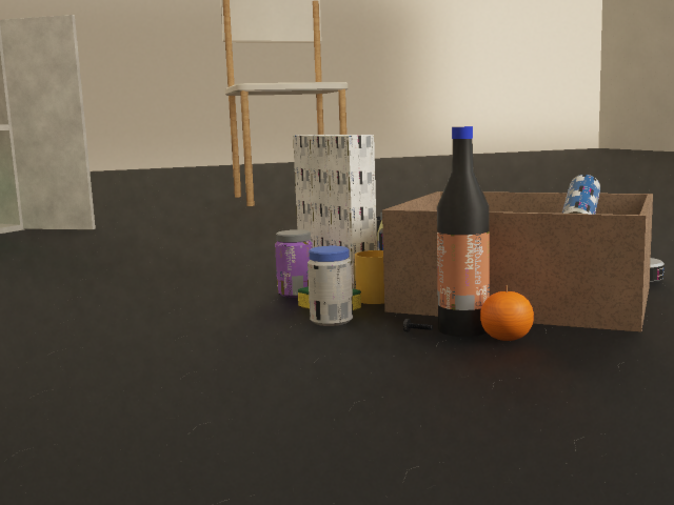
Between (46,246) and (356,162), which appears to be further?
(46,246)

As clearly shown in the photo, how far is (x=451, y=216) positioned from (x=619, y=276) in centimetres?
26.2

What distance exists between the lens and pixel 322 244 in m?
1.399

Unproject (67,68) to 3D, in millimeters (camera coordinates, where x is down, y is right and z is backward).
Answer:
(-551, -805, -2244)

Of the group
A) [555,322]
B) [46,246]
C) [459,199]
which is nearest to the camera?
[459,199]

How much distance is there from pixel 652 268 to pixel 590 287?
34.0 cm

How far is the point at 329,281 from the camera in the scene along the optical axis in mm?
1128

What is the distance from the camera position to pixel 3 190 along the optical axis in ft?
7.854

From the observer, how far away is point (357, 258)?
127.6cm

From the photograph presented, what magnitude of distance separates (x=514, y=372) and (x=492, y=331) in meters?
0.120

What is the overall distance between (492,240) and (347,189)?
303 millimetres

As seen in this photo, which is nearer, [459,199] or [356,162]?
[459,199]

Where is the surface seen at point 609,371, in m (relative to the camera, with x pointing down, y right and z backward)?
(0.147, 0.336, -0.893)

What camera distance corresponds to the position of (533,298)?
3.634 ft

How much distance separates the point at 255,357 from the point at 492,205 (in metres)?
0.614

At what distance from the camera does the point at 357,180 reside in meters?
1.301

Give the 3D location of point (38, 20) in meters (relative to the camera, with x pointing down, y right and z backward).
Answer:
(-0.694, -0.891, -2.242)

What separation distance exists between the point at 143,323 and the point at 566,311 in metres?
0.668

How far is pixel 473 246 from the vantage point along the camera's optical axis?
3.409ft

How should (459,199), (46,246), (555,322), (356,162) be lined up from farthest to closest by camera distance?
1. (46,246)
2. (356,162)
3. (555,322)
4. (459,199)

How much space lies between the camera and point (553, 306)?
1097 mm

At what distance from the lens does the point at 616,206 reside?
4.289 ft
